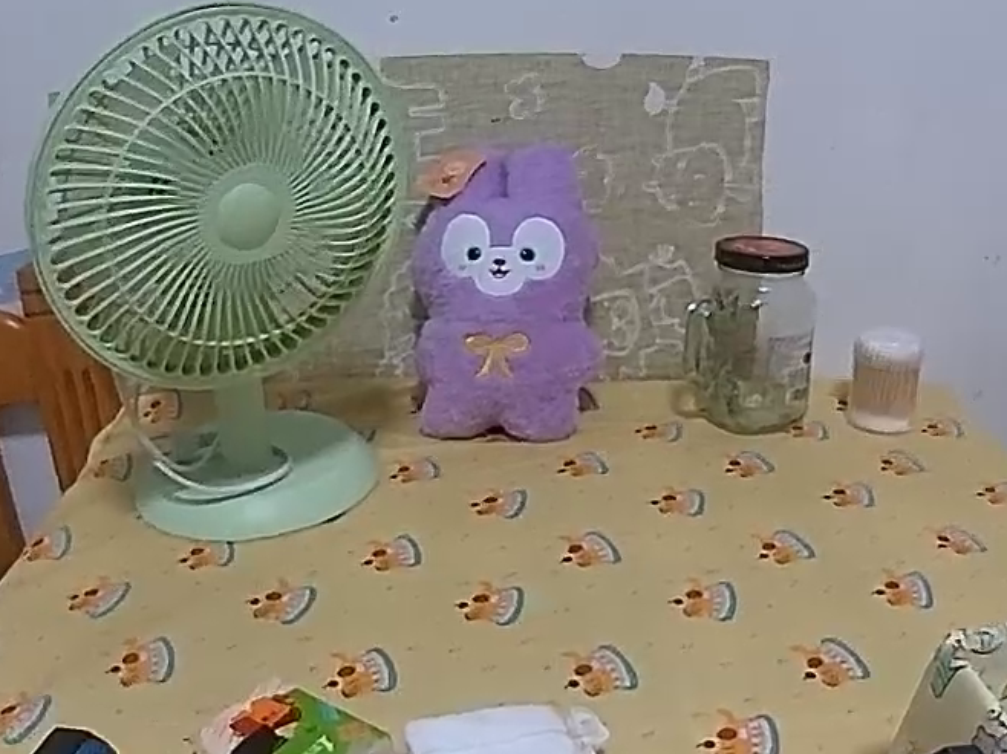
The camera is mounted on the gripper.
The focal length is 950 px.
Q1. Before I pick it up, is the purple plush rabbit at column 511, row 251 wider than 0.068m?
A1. yes

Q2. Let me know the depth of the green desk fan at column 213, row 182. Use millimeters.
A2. I'd estimate 454mm.

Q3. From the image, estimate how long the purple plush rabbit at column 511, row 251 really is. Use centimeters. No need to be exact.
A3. Somewhere around 22cm.

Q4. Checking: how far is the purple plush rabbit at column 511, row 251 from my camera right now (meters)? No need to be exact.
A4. Roughly 0.69m.

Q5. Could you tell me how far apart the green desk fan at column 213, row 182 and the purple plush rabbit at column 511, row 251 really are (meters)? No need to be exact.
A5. Around 0.28m, point to point.

